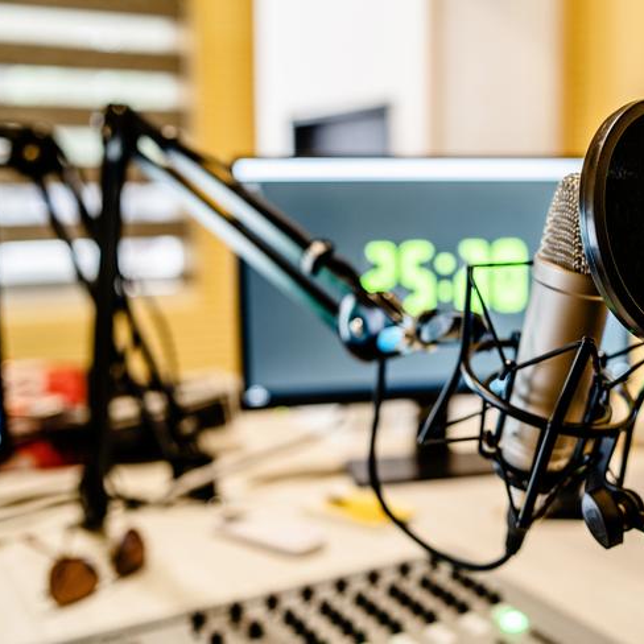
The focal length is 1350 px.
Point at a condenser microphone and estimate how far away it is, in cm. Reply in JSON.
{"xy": [553, 330], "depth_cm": 82.2}
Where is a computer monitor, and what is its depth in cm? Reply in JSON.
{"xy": [389, 256], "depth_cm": 163.4}
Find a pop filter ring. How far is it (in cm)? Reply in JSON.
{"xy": [601, 223], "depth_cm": 71.9}
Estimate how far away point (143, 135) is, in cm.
126.7
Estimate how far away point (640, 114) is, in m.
0.751
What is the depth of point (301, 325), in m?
1.615
